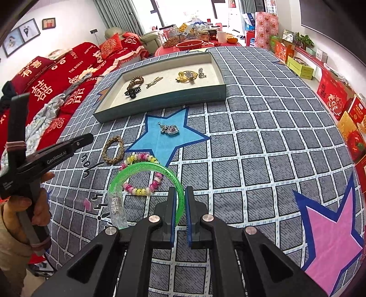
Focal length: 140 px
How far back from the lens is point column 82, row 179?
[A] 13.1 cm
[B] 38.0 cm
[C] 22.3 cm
C
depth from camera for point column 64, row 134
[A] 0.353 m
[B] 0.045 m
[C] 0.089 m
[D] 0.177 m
A
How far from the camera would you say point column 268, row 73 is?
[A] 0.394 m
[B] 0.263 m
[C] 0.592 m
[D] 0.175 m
B
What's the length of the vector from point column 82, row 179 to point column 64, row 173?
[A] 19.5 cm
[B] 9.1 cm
B
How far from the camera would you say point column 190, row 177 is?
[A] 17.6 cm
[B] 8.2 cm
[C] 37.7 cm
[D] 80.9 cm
A
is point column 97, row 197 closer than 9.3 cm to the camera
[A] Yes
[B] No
B
